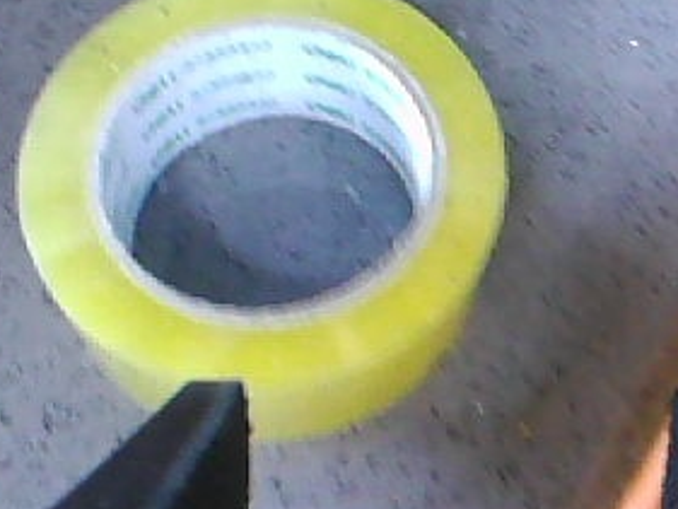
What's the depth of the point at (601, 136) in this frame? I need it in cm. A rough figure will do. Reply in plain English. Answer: In camera coordinates, the point at (601, 136) has a depth of 34 cm.
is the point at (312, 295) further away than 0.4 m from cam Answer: No.
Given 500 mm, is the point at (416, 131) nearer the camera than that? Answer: Yes.
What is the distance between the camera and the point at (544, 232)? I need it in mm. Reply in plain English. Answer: The point at (544, 232) lies at roughly 326 mm from the camera.
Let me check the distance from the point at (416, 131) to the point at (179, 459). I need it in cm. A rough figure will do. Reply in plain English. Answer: The point at (416, 131) and the point at (179, 459) sit about 20 cm from each other.
